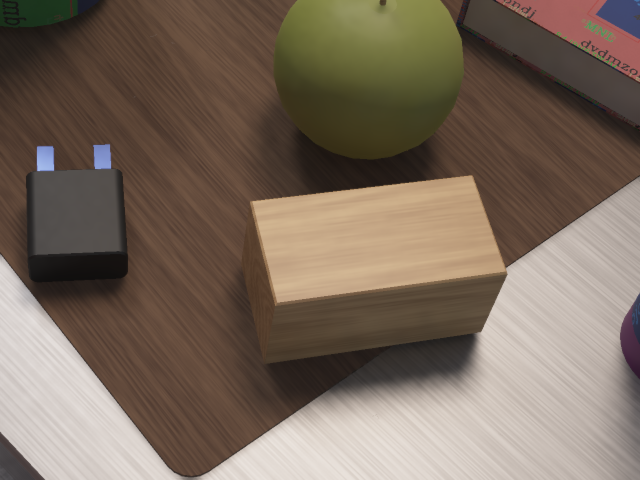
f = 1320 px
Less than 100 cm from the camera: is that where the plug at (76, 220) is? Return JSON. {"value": true}
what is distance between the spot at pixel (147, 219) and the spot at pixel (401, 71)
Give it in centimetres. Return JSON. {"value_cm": 11.5}
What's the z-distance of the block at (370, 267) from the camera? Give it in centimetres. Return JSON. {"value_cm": 46.7}
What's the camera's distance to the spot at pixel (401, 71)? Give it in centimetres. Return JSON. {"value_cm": 49.7}
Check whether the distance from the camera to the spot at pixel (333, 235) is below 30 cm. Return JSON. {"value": false}
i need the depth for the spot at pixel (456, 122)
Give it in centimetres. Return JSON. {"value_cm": 56.7}
